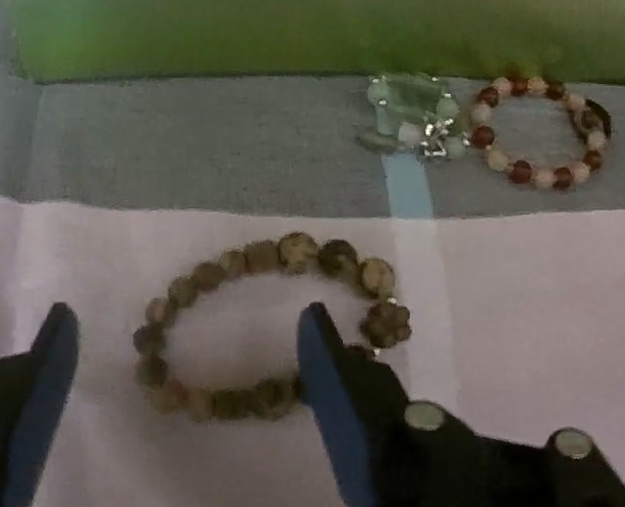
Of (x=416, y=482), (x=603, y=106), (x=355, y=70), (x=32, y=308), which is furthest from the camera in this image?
(x=603, y=106)

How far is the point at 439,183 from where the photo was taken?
0.572 ft

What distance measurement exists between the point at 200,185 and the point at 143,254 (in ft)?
0.092

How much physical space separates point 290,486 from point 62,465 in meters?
0.059

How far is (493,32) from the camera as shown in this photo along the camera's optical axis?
0.170 m

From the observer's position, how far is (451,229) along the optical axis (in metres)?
0.169

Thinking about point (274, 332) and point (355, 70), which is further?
point (355, 70)

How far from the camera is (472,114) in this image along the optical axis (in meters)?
0.188

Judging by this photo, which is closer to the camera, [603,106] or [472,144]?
[472,144]

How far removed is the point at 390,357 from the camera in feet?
0.490

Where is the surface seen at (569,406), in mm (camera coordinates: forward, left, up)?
(154, -86, -51)

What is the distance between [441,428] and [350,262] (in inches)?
3.07

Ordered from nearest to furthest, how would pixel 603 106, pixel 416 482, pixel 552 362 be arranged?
pixel 416 482, pixel 552 362, pixel 603 106

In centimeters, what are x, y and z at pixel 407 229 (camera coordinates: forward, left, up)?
(16.6, -3.0, 0.7)

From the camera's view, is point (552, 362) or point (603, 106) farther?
point (603, 106)

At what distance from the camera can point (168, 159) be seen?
6.21 inches

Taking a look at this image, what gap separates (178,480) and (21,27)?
0.458ft

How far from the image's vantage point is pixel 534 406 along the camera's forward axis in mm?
152

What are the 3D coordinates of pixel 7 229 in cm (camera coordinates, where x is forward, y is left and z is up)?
(13.7, 8.9, 0.5)

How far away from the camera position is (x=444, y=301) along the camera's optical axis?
0.159m

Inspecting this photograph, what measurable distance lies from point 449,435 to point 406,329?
71 millimetres

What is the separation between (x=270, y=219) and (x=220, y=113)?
0.041 m

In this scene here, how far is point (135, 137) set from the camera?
0.158 metres
